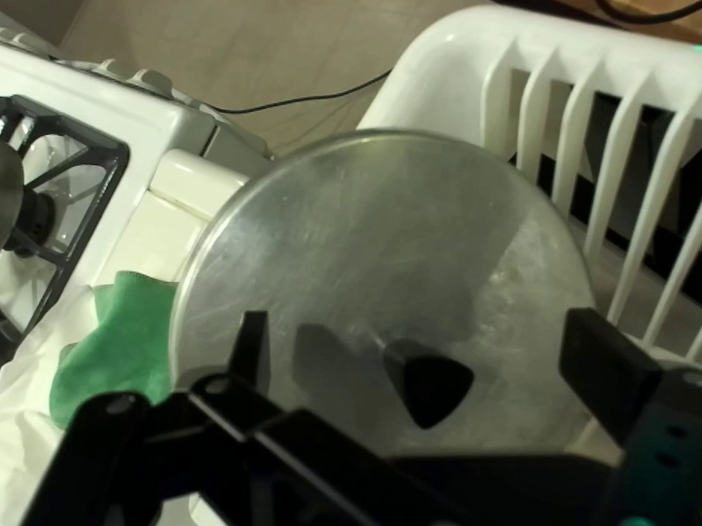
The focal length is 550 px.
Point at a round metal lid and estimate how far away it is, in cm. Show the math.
Position in the image: (393, 243)
Opposite edges: (183, 280), (592, 304)
Size in pixels = √((592 - 183)² + (304 - 280)²) = 410 px
True size ≈ 14.6 cm
Distance from the camera = focal length × true size / size in pixels = 550 × 14.6 / 410 = 19.6 cm
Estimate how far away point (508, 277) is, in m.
0.193
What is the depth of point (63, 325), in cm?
45.1
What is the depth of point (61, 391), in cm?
35.4
